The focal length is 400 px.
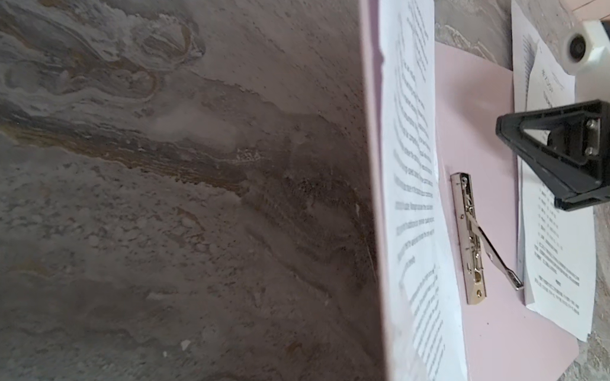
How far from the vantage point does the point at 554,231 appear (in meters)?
0.414

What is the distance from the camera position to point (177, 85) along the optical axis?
0.614 ft

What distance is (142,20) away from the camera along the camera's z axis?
0.183 meters

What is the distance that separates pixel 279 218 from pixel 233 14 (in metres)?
0.096

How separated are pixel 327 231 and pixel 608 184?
0.656 feet

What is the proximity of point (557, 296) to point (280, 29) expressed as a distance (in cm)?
38.9

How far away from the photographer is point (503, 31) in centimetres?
40.2

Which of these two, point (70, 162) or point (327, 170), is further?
point (327, 170)

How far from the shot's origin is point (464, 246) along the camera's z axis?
29.5 centimetres

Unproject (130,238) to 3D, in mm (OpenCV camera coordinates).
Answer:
(-62, 17, 168)

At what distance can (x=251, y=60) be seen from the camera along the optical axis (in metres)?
0.209

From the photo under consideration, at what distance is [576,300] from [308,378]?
1.314ft

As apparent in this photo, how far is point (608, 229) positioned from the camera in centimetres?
56.2

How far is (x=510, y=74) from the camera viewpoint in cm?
39.7

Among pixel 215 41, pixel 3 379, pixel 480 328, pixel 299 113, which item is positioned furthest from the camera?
pixel 480 328

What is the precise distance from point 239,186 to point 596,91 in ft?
0.963

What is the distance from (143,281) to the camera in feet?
0.552

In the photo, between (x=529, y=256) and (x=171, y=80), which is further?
(x=529, y=256)

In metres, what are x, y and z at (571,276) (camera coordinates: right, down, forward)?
(0.324, 0.100, 0.427)

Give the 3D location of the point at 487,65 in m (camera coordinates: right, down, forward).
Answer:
(0.179, -0.115, 0.365)

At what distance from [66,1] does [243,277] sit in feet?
0.388

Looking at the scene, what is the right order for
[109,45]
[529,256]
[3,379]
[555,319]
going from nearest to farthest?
[3,379]
[109,45]
[529,256]
[555,319]

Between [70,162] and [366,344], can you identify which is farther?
[366,344]
